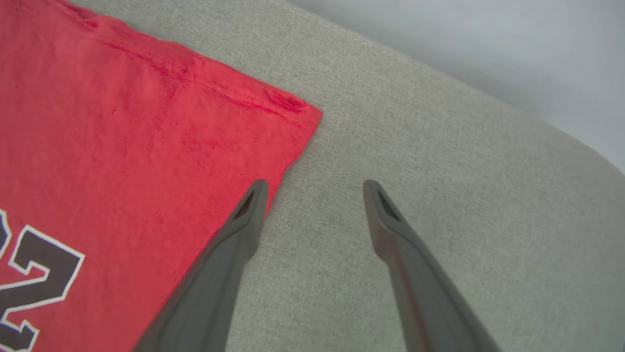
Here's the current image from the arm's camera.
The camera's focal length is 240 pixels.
[INFO] camera range to the surface at <433, 119>: 19 cm
[INFO] the surface at <174, 117> z-depth: 16 cm
[INFO] the surface at <194, 150> z-depth: 16 cm
[INFO] depth reading for the surface at <324, 38>: 18 cm
